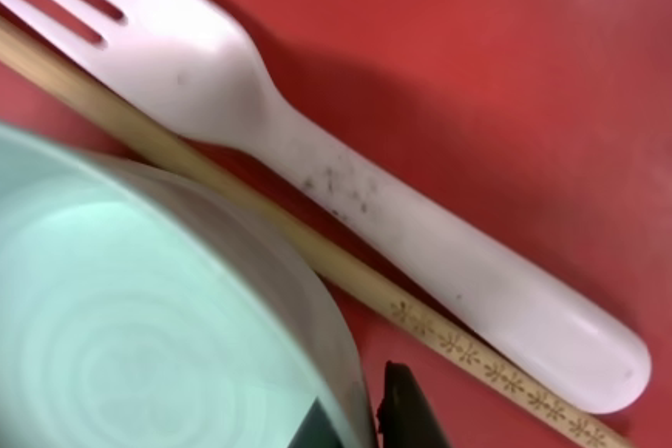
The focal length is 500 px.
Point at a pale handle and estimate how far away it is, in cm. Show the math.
Pixel: (569, 345)
Edge pixels: (266, 132), (639, 393)
Span in the image = √((639 - 266)² + (393 - 132)²) = 455 px
Actual span ≈ 10.2 cm
Depth = focal length × actual span / span in the image = 500 × 10.2 / 455 = 11.2 cm
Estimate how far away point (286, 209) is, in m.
0.106
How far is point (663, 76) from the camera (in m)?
0.108
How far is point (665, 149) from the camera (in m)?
0.111
